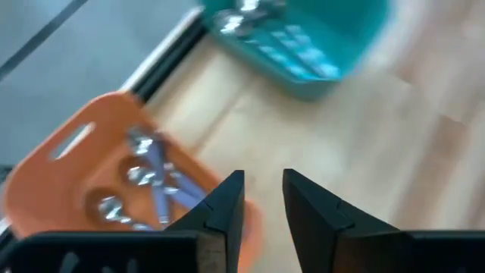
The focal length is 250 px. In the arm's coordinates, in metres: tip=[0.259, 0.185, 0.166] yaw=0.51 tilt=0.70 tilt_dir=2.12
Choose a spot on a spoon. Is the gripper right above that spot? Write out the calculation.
Spoon: at (110, 207)
Spot straight below the gripper: (259, 209)
Error right in the picture ~ -0.166 m
Error up in the picture ~ 0.001 m
Picture right, in the arm's axes = (cos(yaw), sin(yaw)) = (cos(0.51), sin(0.51)) = (0.873, 0.488)
Picture up, in the arm's axes = (-sin(yaw), cos(yaw)) = (-0.488, 0.873)
Move = error right * picture right + error up * picture up = -0.166 * (0.873, 0.488) + 0.001 * (-0.488, 0.873) = (-0.145, -0.080) m
Target = tip + move = (0.259, 0.185) + (-0.145, -0.080) = (0.114, 0.105) m
Distance to move = sqrt((-0.145)**2 + (-0.080)**2) = 0.166 m
Lined up (within 0.02 m)? 0.166 >= 0.02, so no
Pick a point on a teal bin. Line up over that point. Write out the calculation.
Teal bin: at (341, 23)
Spot straight below the gripper: (259, 209)
Error right in the picture ~ 0.115 m
Error up in the picture ~ 0.240 m
Picture right, in the arm's axes = (cos(yaw), sin(yaw)) = (cos(0.51), sin(0.51)) = (0.873, 0.488)
Picture up, in the arm's axes = (-sin(yaw), cos(yaw)) = (-0.488, 0.873)
Move = error right * picture right + error up * picture up = 0.115 * (0.873, 0.488) + 0.240 * (-0.488, 0.873) = (-0.017, 0.266) m
Target = tip + move = (0.259, 0.185) + (-0.017, 0.266) = (0.242, 0.451) m
Distance to move = sqrt((-0.017)**2 + 0.266**2) = 0.267 m
Lined up before moving (within 0.02 m)? 0.267 >= 0.02, so no
